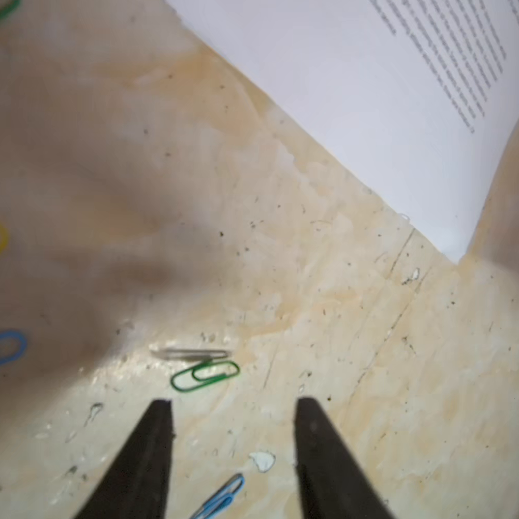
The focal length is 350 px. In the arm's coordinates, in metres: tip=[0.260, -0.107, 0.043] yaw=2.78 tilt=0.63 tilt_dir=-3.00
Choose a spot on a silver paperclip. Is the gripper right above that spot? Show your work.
Silver paperclip: pixel (189, 354)
Where the gripper would land: (180, 358)
Gap right in the image: about 0.004 m
Gap up in the image: about 0.000 m
Image right, in the arm's axes = (cos(yaw), sin(yaw)) = (cos(2.78), sin(2.78)) = (-0.935, 0.354)
Image up, in the arm's axes = (-sin(yaw), cos(yaw)) = (-0.354, -0.935)
Move = gap right * image right + gap up * image up = 0.004 * (-0.935, 0.354) + 0.000 * (-0.354, -0.935) = (-0.004, 0.001) m
Goal = tip + move = (0.260, -0.107) + (-0.004, 0.001) = (0.256, -0.106) m
Distance to move = sqrt((-0.004)^2 + 0.001^2) = 0.004 m
Lined up (within 0.02 m)? 0.004 < 0.02, so yes
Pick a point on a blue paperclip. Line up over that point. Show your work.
Blue paperclip: pixel (219, 498)
Where the gripper would land: (180, 358)
Gap right in the image: about 0.016 m
Gap up in the image: about -0.065 m
Image right, in the arm's axes = (cos(yaw), sin(yaw)) = (cos(2.78), sin(2.78)) = (-0.935, 0.354)
Image up, in the arm's axes = (-sin(yaw), cos(yaw)) = (-0.354, -0.935)
Move = gap right * image right + gap up * image up = 0.016 * (-0.935, 0.354) + (-0.065) * (-0.354, -0.935) = (0.008, 0.066) m
Goal = tip + move = (0.260, -0.107) + (0.008, 0.066) = (0.268, -0.041) m
Distance to move = sqrt(0.008^2 + 0.066^2) = 0.066 m
Lined up before the move (within 0.02 m)? 0.066 >= 0.02, so no
